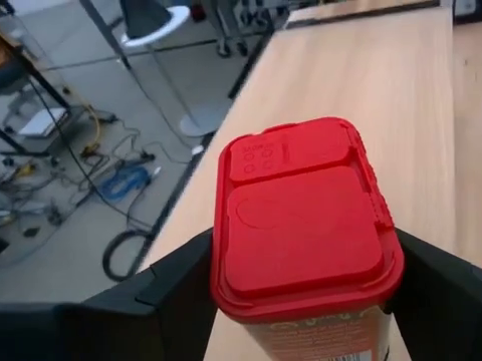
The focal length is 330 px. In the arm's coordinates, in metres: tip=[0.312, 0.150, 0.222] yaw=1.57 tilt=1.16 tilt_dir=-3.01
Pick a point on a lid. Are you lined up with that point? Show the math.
Lid: pixel (221, 281)
Where the gripper would land, going straight down: (304, 240)
Offset right in the image ≈ -0.018 m
Offset up in the image ≈ -0.023 m
Image right, in the arm's axes = (cos(yaw), sin(yaw)) = (cos(1.57), sin(1.57)) = (0.001, 1.000)
Image up, in the arm's axes = (-sin(yaw), cos(yaw)) = (-1.000, 0.001)
Move = offset right × image right + offset up × image up = -0.018 × (0.001, 1.000) + (-0.023) × (-1.000, 0.001) = (0.023, -0.018) m
New position = tip + move = (0.312, 0.150) + (0.023, -0.018) = (0.335, 0.132) m
Distance to move = √(0.023² + (-0.018)²) = 0.029 m
Lined up (within 0.02 m)? 0.029 ≥ 0.02, so no
